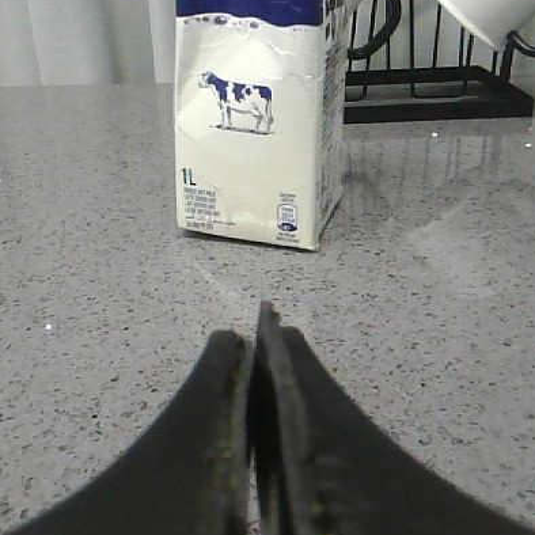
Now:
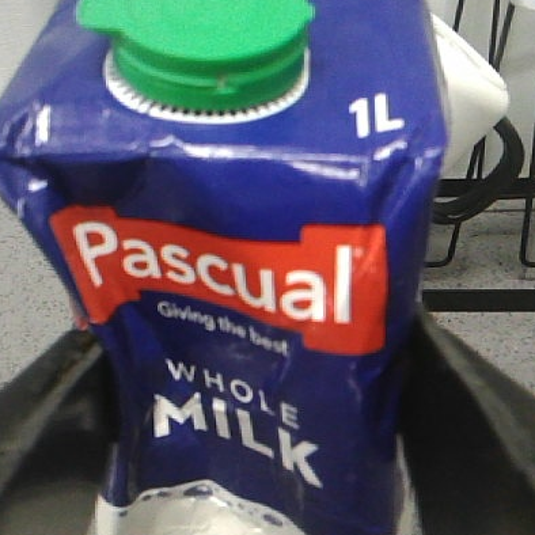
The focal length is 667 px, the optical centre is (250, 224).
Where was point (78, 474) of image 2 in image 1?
on the gripper
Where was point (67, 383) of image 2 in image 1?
on the gripper
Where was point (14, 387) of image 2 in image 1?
on the gripper
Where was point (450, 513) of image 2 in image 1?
on the gripper
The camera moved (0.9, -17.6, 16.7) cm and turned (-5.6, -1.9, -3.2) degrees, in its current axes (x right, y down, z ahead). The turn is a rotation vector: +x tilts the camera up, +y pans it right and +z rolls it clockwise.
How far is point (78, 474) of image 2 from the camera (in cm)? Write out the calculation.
In image 1: it moves with the camera, so can't triangulate
Estimated depth ≈ 9.9 cm
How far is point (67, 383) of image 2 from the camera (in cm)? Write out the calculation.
In image 1: it moves with the camera, so can't triangulate
Estimated depth ≈ 9.2 cm
